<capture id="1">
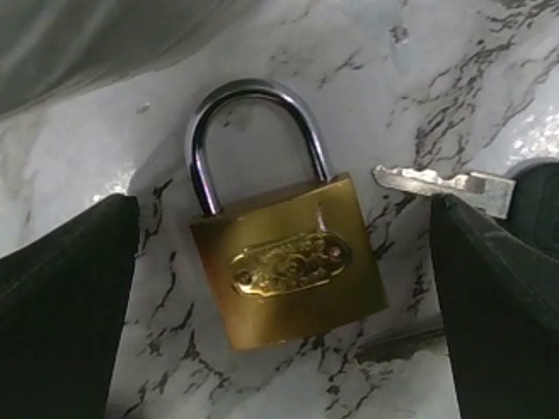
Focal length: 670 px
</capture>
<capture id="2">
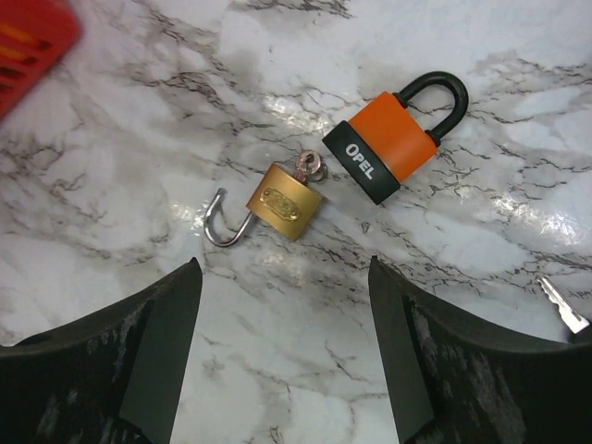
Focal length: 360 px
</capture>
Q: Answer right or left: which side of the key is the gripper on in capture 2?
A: left
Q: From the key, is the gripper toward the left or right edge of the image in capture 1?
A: left
